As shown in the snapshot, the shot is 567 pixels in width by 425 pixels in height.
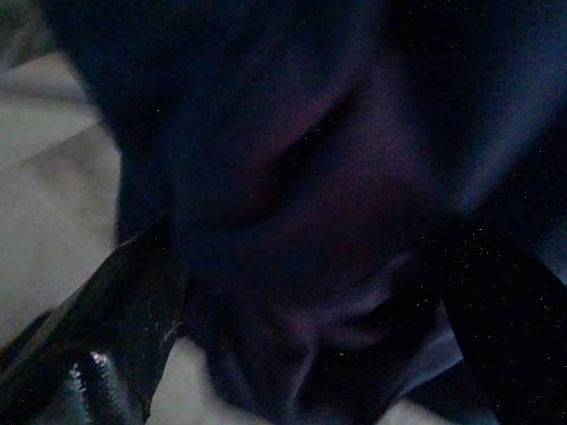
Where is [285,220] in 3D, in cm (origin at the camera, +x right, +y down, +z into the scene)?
(0.0, 0.2, 7.2)

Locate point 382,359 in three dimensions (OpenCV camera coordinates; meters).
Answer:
(0.028, 0.041, 0.102)

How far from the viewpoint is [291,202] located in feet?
0.233

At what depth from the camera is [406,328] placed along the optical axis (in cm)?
9.7

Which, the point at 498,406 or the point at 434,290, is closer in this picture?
the point at 498,406

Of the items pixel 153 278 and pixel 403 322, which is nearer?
pixel 153 278

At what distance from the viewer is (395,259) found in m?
0.083

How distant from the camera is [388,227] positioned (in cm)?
7.7

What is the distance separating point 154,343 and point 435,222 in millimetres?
63

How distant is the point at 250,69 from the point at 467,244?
0.187 ft

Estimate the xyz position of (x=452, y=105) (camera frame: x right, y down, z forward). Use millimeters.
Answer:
(31, -20, 65)

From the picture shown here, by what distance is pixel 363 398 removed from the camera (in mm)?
104

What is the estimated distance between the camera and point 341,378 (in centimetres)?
10.6

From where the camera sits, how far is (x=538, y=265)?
0.219ft

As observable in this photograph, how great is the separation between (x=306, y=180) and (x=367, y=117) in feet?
0.053

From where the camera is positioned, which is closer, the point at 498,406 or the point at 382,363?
the point at 498,406

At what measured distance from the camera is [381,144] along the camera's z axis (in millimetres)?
67

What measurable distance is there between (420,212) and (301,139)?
0.031 m

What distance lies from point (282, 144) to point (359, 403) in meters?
0.084

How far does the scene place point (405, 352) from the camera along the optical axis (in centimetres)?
9.8

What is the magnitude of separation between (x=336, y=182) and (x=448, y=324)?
1.95 inches
